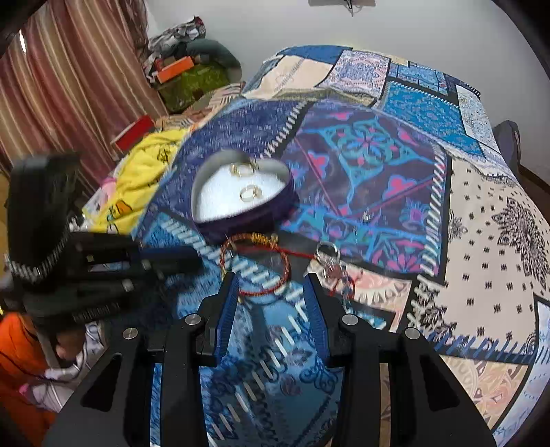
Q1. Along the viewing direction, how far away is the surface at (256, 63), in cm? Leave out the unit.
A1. 131

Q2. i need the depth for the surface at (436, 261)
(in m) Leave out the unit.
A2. 0.13

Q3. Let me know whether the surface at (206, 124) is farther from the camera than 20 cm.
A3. yes

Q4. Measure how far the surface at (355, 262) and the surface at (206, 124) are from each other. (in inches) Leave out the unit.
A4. 14

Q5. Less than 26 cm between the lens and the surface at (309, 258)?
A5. yes

